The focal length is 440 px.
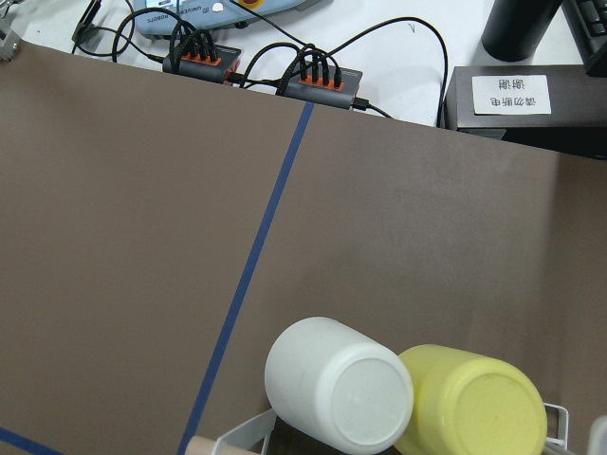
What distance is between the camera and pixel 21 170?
48.5cm

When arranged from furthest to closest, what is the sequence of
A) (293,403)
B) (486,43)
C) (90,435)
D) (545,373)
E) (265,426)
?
1. (486,43)
2. (90,435)
3. (545,373)
4. (265,426)
5. (293,403)

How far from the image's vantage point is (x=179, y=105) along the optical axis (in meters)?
0.487

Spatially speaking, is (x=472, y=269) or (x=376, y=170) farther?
(x=376, y=170)

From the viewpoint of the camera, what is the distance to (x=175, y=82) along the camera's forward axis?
1.631ft

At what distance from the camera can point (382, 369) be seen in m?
0.230

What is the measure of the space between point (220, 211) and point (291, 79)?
0.736 feet

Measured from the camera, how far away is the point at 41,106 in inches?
20.05

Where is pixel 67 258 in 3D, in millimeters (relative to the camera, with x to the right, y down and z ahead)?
(-240, 33, 445)

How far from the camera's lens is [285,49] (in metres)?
0.617

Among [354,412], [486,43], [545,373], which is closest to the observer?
[354,412]

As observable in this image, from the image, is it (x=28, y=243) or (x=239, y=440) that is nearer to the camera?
(x=239, y=440)

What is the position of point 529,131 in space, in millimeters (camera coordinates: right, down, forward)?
(243, -103, 473)

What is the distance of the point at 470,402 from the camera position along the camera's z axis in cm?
21.6

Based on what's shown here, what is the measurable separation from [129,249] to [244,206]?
0.123 metres

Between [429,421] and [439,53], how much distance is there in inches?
20.02

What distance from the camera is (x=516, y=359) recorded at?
36.8cm

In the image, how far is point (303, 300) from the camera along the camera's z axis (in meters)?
0.405

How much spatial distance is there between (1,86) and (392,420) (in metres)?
0.574

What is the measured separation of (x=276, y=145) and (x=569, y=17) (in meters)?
0.440

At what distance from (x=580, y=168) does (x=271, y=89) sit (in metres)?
0.373

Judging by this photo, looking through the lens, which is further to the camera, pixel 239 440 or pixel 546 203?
pixel 546 203

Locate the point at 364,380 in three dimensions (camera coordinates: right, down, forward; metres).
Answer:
(0.031, 0.080, 0.228)
